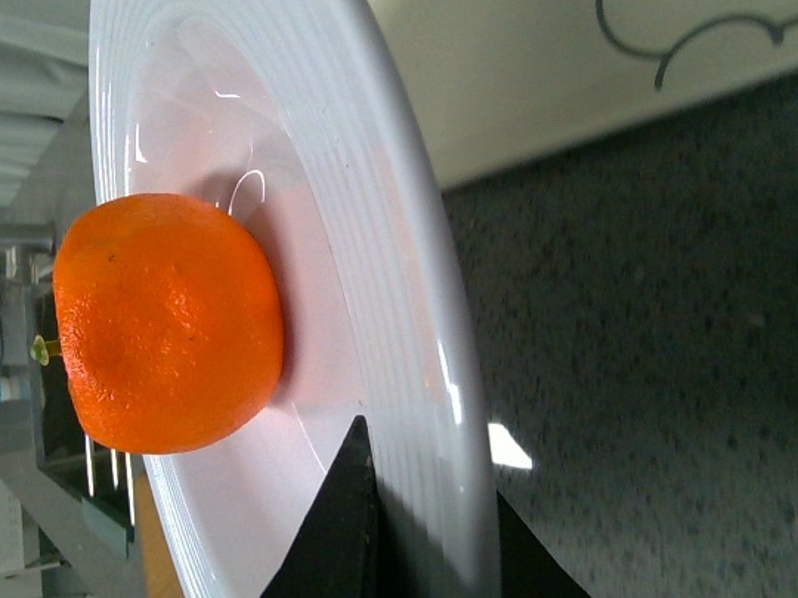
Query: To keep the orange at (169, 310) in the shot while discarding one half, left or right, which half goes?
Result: right
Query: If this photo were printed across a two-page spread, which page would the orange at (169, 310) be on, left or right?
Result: left
